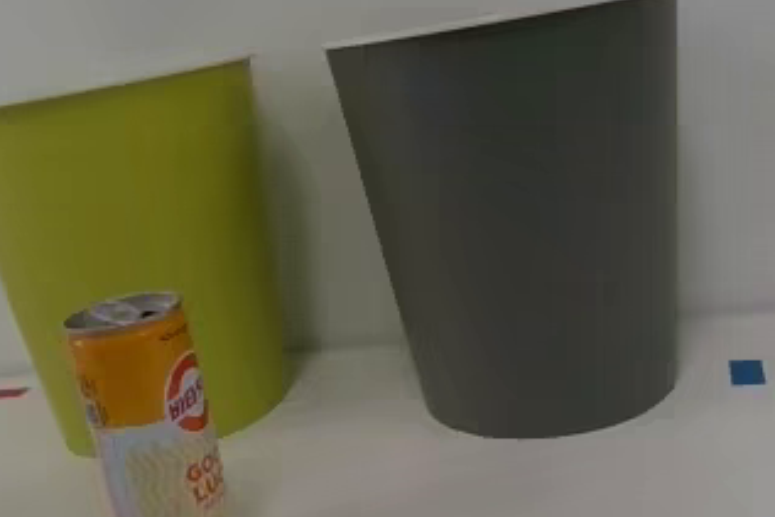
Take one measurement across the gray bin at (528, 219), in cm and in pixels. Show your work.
True size ≈ 16.3 cm
Opposite edges: (384, 250), (674, 203)
Size in pixels = √((674 − 384)² + (250 − 203)²) = 294 px
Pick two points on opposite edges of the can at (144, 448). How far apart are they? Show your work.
True size ≈ 5.0 cm
Opposite edges: (102, 459), (214, 431)
Size in pixels = √((214 − 102)² + (459 − 431)²) = 115 px
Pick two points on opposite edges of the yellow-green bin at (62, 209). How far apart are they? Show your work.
True size ≈ 16.4 cm
Opposite edges: (6, 289), (269, 239)
Size in pixels = √((269 − 6)² + (289 − 239)²) = 268 px
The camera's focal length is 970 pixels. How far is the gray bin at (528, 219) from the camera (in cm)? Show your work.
Distance from the camera = focal length × true size ÷ size in pixels = 970 × 16.3 ÷ 294 = 53.8 cm
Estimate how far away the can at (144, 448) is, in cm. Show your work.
Distance from the camera = focal length × true size ÷ size in pixels = 970 × 5.0 ÷ 115 = 42.2 cm
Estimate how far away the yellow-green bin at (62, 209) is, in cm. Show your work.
Distance from the camera = focal length × true size ÷ size in pixels = 970 × 16.4 ÷ 268 = 59.4 cm
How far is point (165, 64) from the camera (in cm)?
70.5
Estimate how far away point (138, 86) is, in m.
0.524
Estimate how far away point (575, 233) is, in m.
0.495
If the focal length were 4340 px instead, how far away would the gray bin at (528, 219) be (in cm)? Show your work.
Distance from the camera = focal length × true size ÷ size in pixels = 4340 × 16.3 ÷ 294 = 240.6 cm
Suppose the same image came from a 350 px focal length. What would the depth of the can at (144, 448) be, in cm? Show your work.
Distance from the camera = focal length × true size ÷ size in pixels = 350 × 5.0 ÷ 115 = 15.2 cm
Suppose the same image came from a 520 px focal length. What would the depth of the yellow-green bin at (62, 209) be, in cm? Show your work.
Distance from the camera = focal length × true size ÷ size in pixels = 520 × 16.4 ÷ 268 = 31.8 cm
